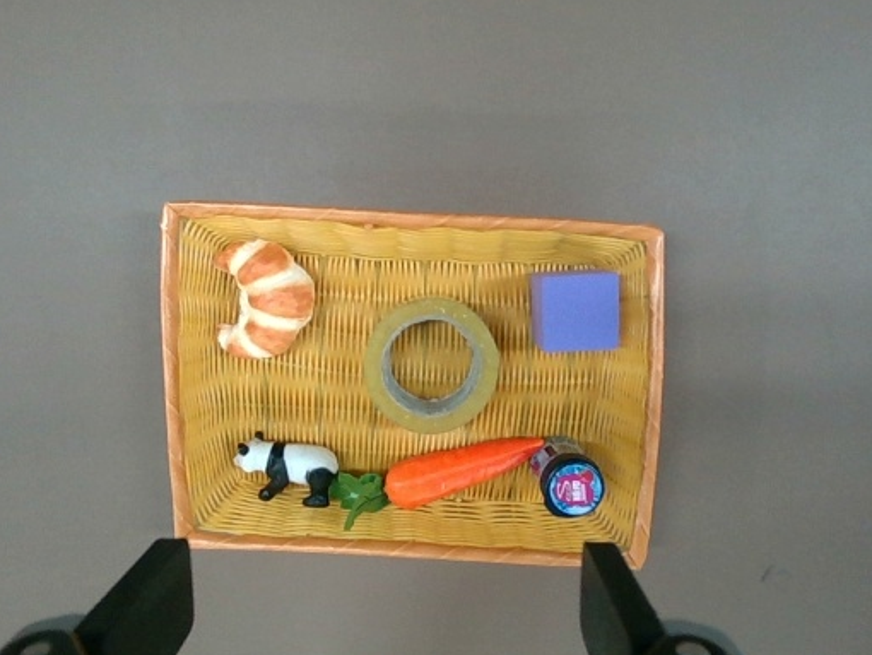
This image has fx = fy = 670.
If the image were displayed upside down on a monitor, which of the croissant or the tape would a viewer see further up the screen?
the tape
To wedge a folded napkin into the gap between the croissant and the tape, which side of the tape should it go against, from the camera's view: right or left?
left
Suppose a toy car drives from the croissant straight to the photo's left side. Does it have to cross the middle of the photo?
no
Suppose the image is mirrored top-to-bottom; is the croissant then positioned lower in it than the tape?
yes
